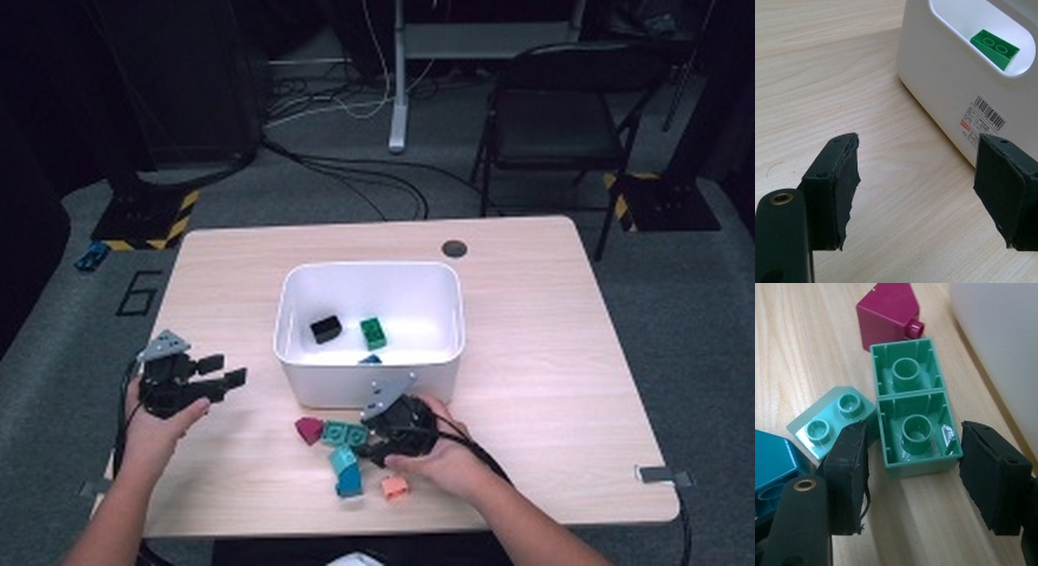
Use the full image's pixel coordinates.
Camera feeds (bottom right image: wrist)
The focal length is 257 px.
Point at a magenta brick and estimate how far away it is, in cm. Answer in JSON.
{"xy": [888, 310], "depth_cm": 12.7}
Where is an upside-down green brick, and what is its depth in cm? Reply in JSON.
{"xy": [914, 429], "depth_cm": 9.9}
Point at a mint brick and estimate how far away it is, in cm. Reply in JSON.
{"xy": [832, 421], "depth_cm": 9.4}
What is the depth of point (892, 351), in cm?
12.8
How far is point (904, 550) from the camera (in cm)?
10.9
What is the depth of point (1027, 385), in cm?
10.5
